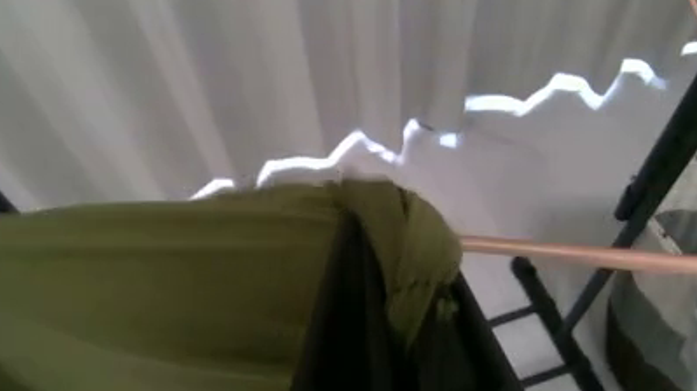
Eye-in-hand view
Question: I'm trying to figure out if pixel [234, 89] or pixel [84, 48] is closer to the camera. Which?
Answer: That's pixel [84, 48].

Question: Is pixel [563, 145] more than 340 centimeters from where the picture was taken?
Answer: no

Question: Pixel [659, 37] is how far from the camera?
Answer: 153 centimeters or so.

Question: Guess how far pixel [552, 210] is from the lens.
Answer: Close to 139 centimeters.

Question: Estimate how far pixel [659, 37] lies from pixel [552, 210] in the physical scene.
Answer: ~58 centimeters

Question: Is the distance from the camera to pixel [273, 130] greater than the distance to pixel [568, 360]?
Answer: yes

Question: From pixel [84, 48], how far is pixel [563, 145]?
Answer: The distance is about 116 centimeters.

